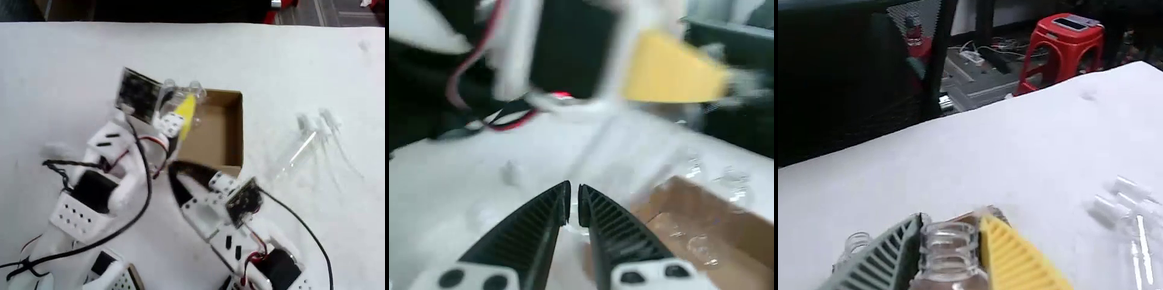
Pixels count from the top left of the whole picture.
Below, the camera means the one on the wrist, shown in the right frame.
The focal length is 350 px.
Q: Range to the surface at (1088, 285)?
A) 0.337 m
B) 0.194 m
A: A
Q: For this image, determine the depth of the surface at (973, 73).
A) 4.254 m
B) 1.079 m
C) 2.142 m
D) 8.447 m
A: C
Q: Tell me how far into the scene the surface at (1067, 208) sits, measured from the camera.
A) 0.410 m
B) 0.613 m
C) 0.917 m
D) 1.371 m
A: A
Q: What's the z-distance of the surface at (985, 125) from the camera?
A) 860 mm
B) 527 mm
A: B
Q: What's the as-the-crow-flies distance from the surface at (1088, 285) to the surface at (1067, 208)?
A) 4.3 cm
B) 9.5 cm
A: B
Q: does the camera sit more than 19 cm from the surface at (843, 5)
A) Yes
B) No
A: A
